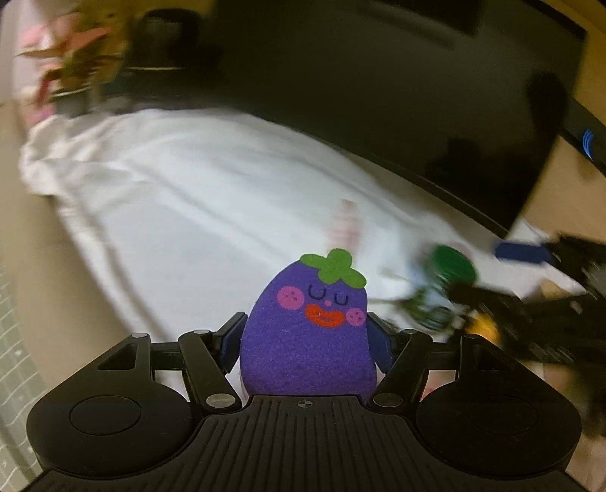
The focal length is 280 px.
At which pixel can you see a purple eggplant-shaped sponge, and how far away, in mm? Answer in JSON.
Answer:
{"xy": [309, 333], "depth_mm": 106}

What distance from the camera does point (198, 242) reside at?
323 mm

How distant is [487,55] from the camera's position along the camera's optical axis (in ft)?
0.93

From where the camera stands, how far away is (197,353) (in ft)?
0.27

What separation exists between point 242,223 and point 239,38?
0.44m

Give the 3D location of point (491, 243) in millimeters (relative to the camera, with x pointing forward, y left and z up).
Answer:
(446, -347, 15)

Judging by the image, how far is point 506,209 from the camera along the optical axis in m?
0.36

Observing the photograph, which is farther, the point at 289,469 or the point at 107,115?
the point at 107,115

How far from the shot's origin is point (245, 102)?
53.6cm

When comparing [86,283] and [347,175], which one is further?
[347,175]

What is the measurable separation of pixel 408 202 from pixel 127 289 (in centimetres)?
44.9

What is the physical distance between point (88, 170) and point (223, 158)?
22.7 centimetres

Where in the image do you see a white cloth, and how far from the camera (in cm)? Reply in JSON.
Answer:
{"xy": [189, 182], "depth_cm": 40.0}

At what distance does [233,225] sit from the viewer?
14.14 inches

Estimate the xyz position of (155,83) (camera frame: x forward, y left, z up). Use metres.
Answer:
(0.564, 0.390, 0.438)

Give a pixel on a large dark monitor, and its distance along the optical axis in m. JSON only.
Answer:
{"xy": [379, 95], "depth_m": 0.404}

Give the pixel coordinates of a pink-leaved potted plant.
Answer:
[72, 57]

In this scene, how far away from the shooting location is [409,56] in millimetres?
349

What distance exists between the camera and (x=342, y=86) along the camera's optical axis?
0.43 m

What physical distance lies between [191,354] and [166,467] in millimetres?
45
